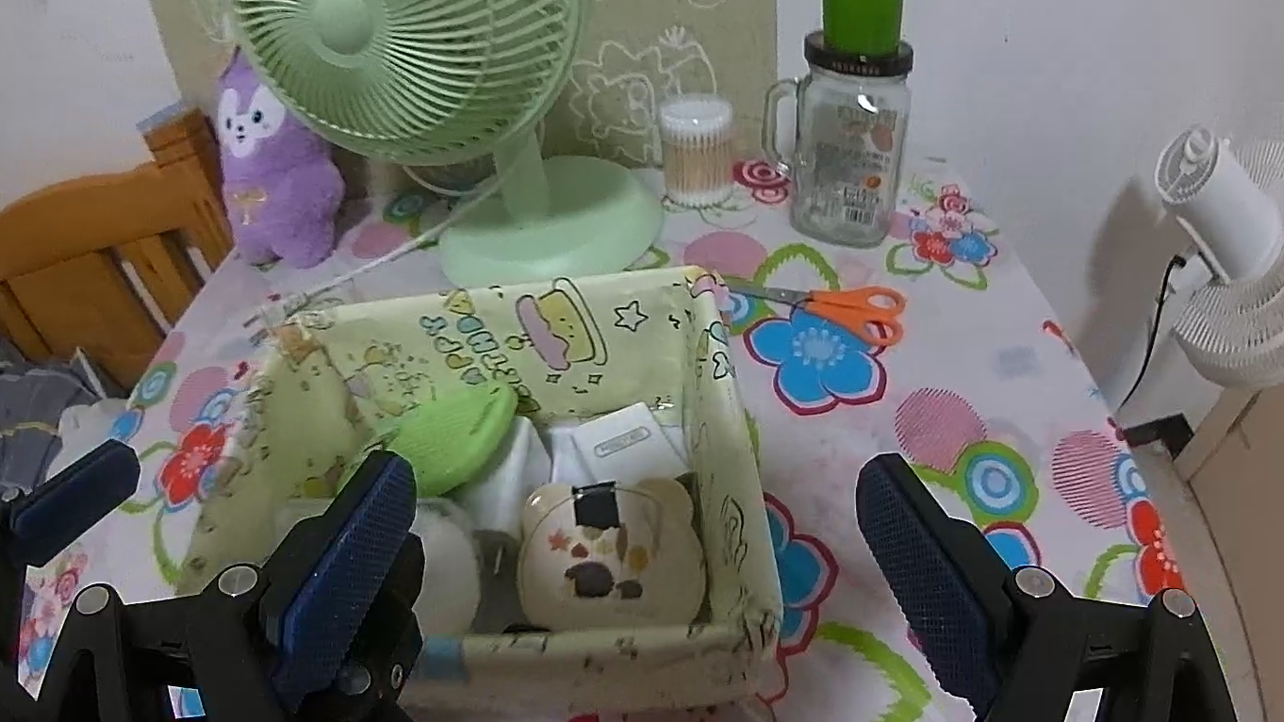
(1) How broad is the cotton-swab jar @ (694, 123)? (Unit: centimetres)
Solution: 5 centimetres
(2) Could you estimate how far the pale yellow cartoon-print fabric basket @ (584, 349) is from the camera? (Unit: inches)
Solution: 10 inches
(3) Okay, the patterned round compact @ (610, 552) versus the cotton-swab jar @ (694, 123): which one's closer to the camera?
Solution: the patterned round compact
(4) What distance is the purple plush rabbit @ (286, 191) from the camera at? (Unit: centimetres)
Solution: 42 centimetres
